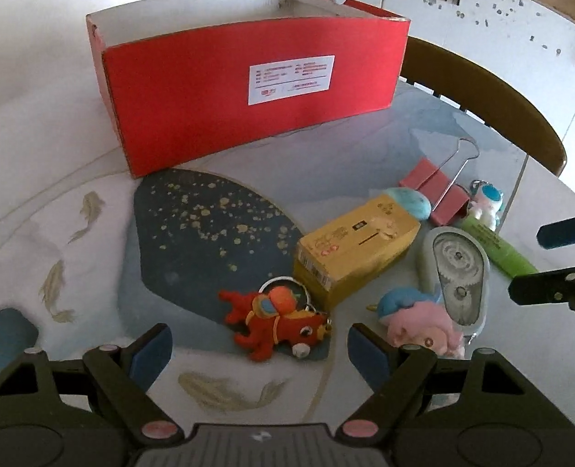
Q: What's the camera depth reading for the spot at x=218, y=206 (inches)? No need to be exact.
A: ~9 inches
Q: Quick one: depth of the spot at x=351, y=313 (inches)? No need to be exact.
A: ~7 inches
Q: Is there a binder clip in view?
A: Yes, there is a binder clip with wire handles.
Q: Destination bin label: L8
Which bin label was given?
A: The given bin label is L8.
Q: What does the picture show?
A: A black gripper is over a gray patterned surface with small colorful trinkets, a yellow block and a red box on it.
Q: Of the spot at x=162, y=31 and the yellow carton at x=356, y=253, which one is farther from the camera?
A: the spot at x=162, y=31
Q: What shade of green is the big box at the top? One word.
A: Red
